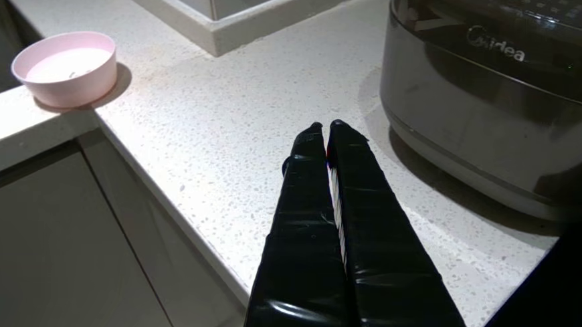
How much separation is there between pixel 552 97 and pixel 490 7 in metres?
0.068

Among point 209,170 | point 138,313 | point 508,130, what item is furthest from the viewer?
point 138,313

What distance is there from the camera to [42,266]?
61.8 centimetres

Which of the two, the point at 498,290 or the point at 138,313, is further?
the point at 138,313

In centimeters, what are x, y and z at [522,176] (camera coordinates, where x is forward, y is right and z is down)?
(30.9, 16.8, 0.9)

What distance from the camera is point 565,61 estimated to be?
24.8 cm

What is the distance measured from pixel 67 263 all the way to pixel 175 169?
33.4 cm

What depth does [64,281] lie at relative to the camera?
66.0cm

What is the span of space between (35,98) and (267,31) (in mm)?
315

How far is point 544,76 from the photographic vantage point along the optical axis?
25.9 cm

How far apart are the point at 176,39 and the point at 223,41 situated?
86mm

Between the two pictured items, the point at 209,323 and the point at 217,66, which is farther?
the point at 209,323

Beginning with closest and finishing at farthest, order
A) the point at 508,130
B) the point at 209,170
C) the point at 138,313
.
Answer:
the point at 508,130 → the point at 209,170 → the point at 138,313

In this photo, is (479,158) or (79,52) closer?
(479,158)

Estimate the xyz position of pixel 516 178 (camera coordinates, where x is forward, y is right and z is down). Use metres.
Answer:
(0.314, 0.166, 0.011)

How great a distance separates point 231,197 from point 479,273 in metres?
0.223

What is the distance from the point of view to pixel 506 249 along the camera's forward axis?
1.154ft

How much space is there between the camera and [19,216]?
553mm

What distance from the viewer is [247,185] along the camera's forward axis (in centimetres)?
41.6

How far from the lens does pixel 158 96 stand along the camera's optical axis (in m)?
0.527

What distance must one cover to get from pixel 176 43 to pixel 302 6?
0.193 metres

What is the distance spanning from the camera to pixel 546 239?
0.356 meters

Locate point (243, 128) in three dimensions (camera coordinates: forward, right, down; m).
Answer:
(0.476, -0.053, -0.038)
